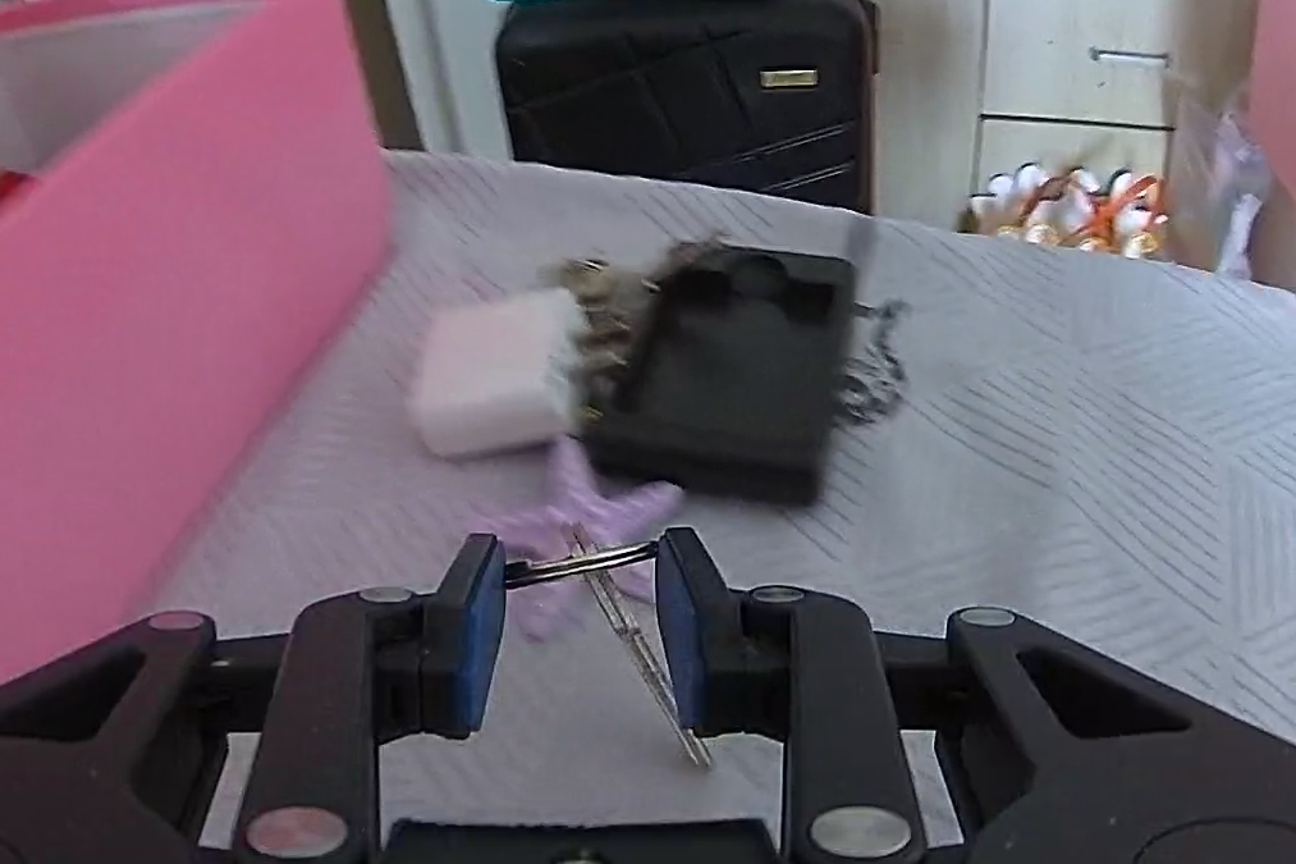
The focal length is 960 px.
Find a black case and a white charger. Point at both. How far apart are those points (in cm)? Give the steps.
Black case: pixel (737, 385), depth ≈ 26.1 cm
White charger: pixel (494, 379), depth ≈ 25.7 cm
Difference across the image ≈ 6.7 cm
Depth difference = 26.1 − 25.7 = 0.4 cm
Distance = √(difference across the image² + depth difference²) = √(6.7² + 0.4²) = 6.7 cm
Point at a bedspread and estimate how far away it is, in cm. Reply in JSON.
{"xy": [1102, 481], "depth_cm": 22.7}
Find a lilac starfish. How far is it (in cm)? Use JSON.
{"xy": [590, 507], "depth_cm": 24.0}
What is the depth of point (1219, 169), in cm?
87.9
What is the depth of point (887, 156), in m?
1.124
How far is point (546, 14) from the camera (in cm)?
89.1
